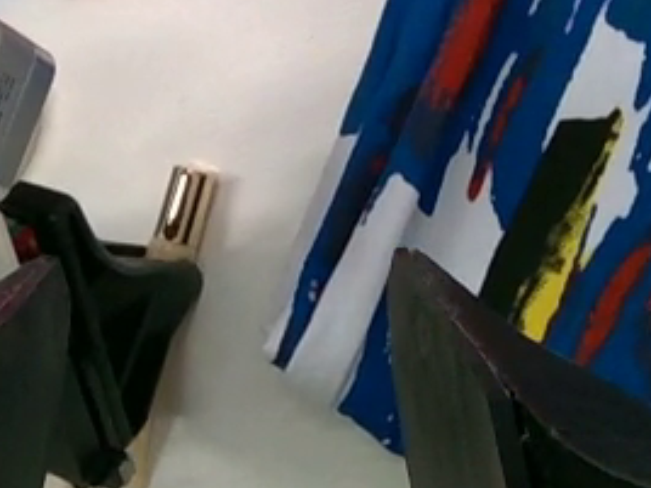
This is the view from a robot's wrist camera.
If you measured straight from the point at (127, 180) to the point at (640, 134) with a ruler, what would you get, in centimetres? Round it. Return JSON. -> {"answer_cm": 21}
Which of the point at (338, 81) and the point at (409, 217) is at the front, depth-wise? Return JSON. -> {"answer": "point at (409, 217)"}
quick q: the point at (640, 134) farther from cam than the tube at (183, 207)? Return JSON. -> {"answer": false}
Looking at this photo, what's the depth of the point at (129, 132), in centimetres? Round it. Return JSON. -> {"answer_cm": 40}
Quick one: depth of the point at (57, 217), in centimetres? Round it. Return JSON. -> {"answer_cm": 25}
